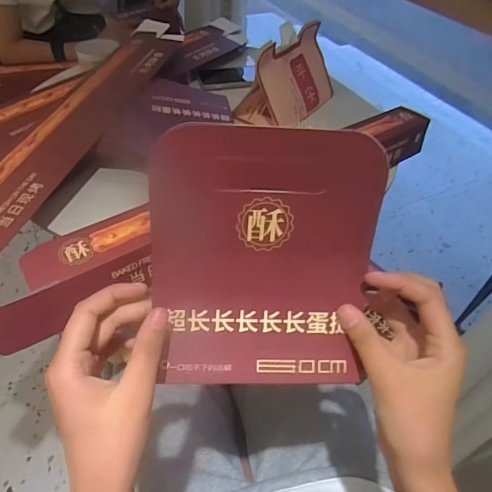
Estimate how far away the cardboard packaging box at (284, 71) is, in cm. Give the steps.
Endpoints: (303, 26), (302, 121)
Actual span ≈ 16.9 cm
Span in the image = sqrt((303 - 302)^2 + (121 - 26)^2) = 95 px
Focal length ≈ 410 px
Distance from the camera = focal length * actual span / span in the image = 410 * 16.9 / 95 = 72.9 cm
